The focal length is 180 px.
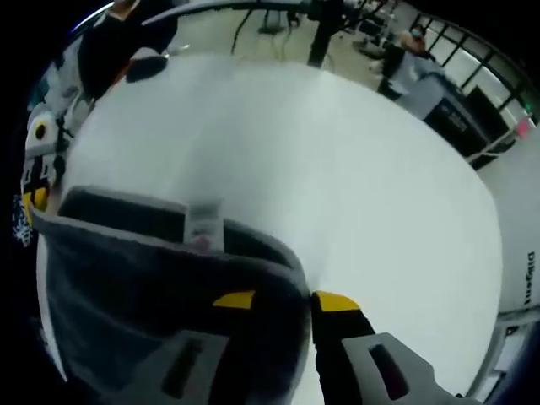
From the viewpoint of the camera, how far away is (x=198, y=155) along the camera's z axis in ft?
0.500

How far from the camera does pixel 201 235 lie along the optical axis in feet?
0.395

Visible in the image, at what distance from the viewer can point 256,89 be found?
19.2 cm

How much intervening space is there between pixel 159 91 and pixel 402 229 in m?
0.372

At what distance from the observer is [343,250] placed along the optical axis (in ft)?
0.479

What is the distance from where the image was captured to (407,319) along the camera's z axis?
0.132 metres

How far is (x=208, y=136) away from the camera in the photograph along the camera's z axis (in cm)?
16.0

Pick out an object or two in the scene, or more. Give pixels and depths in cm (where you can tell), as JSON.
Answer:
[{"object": "seated person", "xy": [405, 46]}, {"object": "towel", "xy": [152, 278], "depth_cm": 10.1}, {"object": "white label", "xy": [204, 227], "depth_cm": 12.4}, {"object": "table", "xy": [337, 152], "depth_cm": 17.8}]

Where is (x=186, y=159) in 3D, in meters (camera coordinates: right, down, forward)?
(-0.091, -0.048, 0.149)

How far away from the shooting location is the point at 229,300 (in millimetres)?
87

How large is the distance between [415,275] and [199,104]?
0.322 m

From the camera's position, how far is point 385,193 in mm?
173

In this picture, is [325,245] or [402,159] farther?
[402,159]

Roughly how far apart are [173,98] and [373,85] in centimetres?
247.7

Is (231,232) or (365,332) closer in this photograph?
(365,332)

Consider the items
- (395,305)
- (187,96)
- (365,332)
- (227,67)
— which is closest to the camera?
(365,332)

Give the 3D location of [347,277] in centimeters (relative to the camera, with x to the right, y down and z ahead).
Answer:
(5.6, 5.7, 13.9)

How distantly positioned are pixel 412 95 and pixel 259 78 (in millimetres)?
1971
